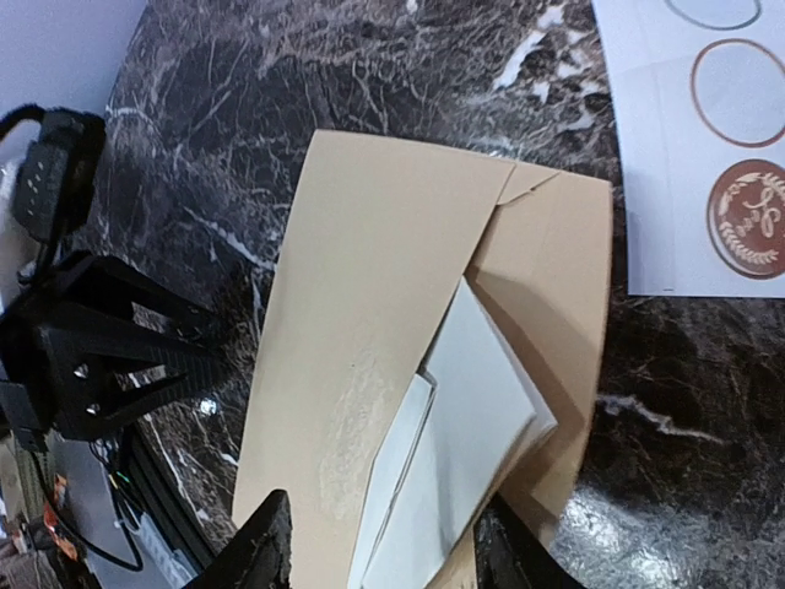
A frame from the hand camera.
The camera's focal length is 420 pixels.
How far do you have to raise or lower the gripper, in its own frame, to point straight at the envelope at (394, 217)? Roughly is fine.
Up 5 cm.
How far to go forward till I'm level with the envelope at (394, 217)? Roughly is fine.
8 cm.
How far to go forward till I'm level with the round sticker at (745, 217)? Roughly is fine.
2 cm.
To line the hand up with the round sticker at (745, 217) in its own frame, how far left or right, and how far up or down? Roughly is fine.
Right 10 cm, then up 7 cm.
